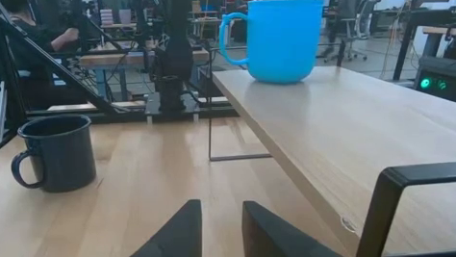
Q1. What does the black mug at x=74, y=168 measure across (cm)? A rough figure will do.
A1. 10 cm or so.

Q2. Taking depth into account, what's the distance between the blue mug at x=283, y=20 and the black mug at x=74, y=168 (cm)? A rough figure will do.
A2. 34 cm or so.

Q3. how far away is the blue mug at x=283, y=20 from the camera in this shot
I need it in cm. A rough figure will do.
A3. 35 cm, roughly.

